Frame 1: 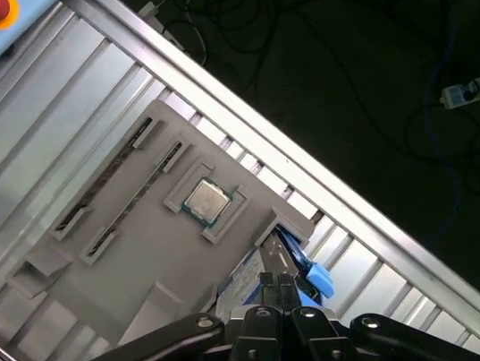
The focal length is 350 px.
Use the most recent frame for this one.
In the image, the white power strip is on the right.
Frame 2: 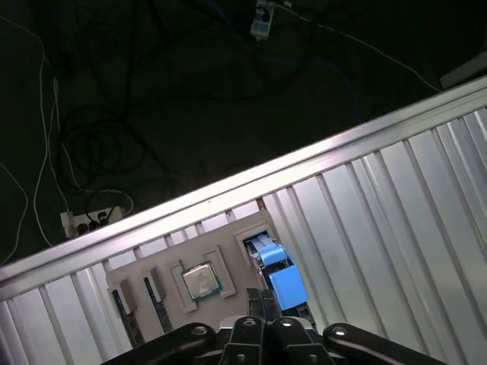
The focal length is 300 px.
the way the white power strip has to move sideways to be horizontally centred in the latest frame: right.
